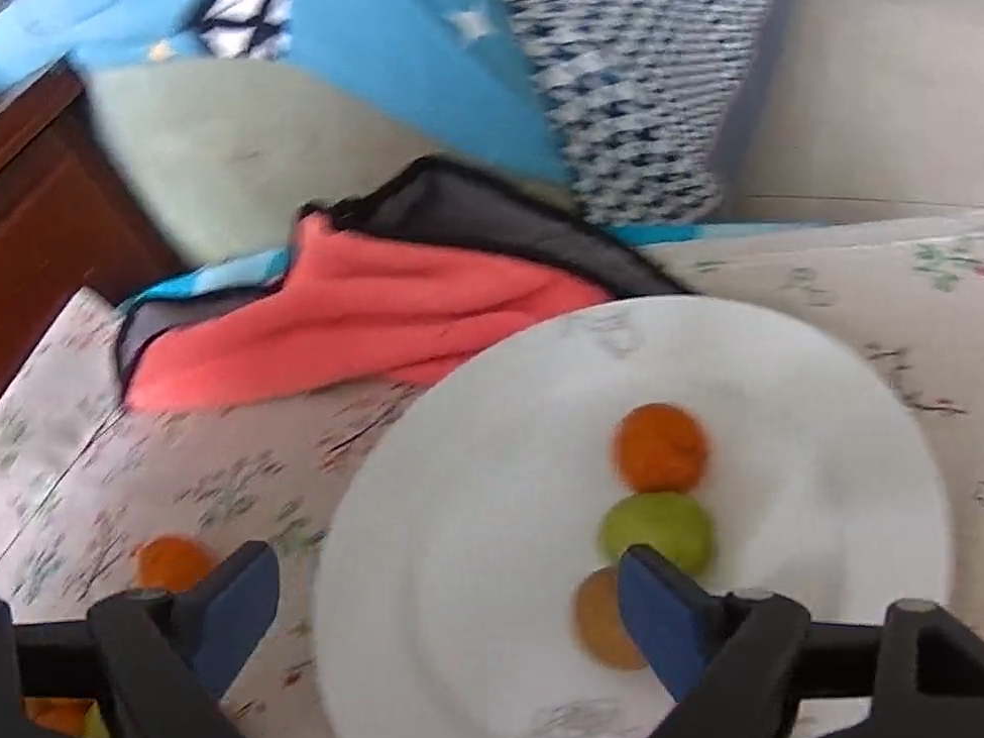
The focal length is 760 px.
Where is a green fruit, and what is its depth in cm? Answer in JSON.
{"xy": [670, 523], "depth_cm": 20.3}
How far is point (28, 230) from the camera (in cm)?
44.8
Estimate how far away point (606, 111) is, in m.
0.417
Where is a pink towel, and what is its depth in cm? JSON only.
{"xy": [362, 305], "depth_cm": 34.4}
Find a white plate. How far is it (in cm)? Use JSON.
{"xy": [457, 550], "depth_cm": 25.6}
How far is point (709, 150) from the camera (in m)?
0.583
